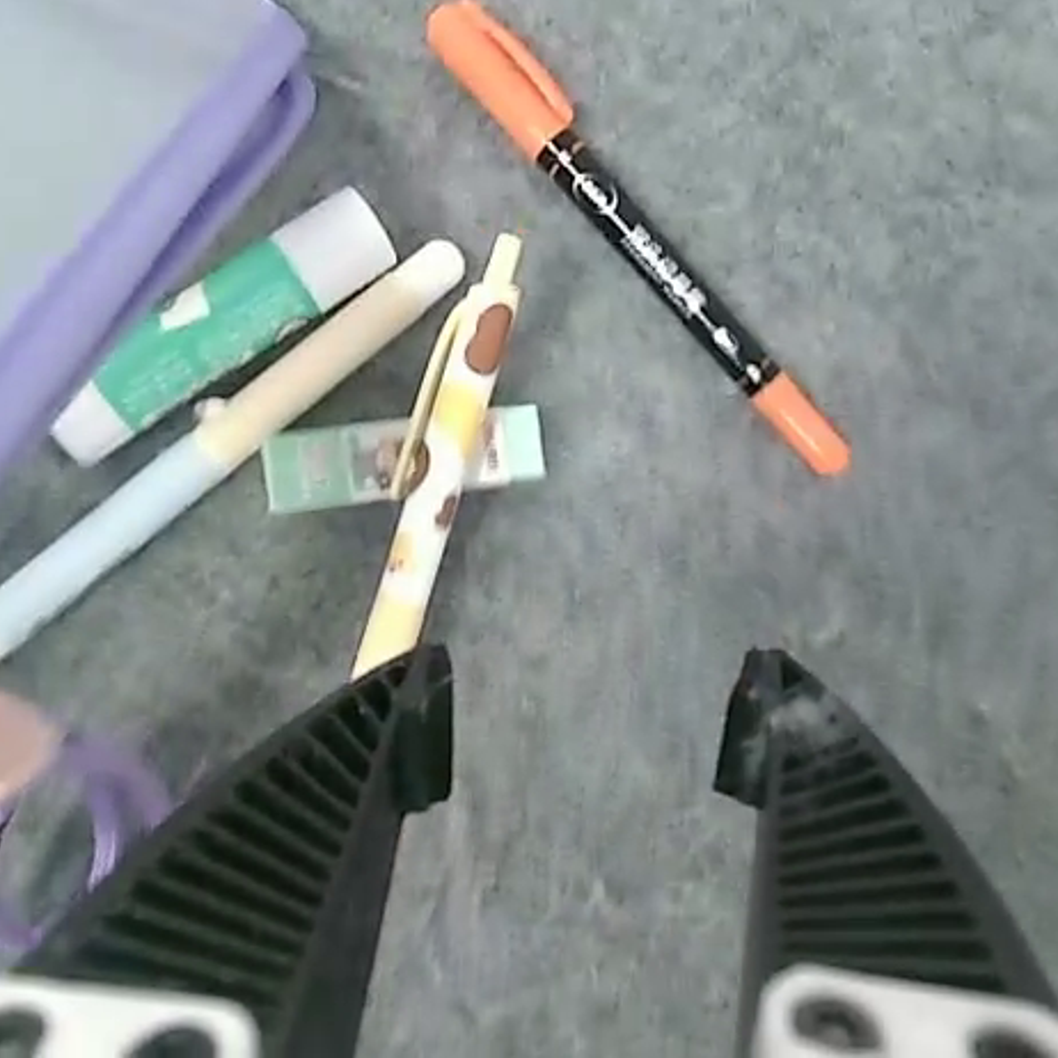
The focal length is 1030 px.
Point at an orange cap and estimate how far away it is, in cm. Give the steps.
Location: (484, 56)
Edges: (440, 7), (556, 134)
Size in pixels = √((556 − 440)² + (134 − 7)²) = 172 px
Actual size ≈ 3.9 cm
Depth = focal length × actual size ÷ size in pixels = 1030 × 3.9 ÷ 172 = 23.4 cm
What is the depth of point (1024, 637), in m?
0.242
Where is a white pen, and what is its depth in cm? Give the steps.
Location: (392, 303)
Edges: (178, 442), (214, 486)
Size in pixels = √((214 − 178)² + (486 − 442)²) = 57 px
Actual size ≈ 1.2 cm
Depth = focal length × actual size ÷ size in pixels = 1030 × 1.2 ÷ 57 = 21.7 cm
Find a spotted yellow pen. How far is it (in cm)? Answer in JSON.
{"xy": [454, 399], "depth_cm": 20.9}
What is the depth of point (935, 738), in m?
0.237
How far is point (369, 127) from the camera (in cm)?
24.4
